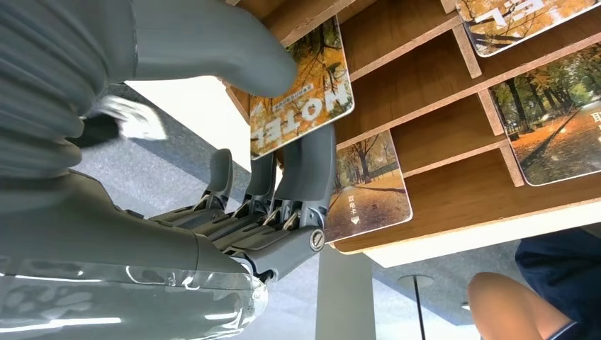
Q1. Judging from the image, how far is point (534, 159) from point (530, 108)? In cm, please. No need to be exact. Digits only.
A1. 2

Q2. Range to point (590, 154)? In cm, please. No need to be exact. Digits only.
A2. 12

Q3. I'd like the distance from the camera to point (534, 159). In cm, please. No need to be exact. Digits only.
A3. 13

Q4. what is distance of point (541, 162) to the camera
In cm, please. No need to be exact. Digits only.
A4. 13

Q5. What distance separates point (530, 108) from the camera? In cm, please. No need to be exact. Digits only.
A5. 13

